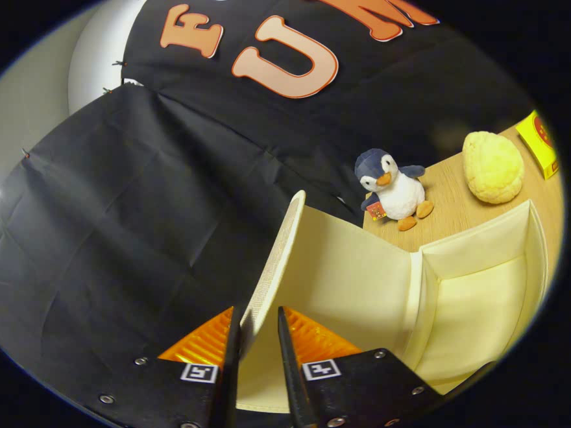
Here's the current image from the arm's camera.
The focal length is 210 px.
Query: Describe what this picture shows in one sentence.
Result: A two-fingered gripper with orange pads reaches around the edge of an open cream-colored box on a wooden table, with a penguin plush and a fuzzy yellow object behind it and a black sheet with large orange letters in the background.
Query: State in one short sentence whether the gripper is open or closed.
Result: The gripper is partly open, with a gap between its fingers.
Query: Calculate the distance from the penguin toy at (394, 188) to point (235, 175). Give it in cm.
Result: 60.0cm
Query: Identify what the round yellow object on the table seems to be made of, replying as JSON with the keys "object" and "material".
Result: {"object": "round yellow object", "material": "plush fabric"}
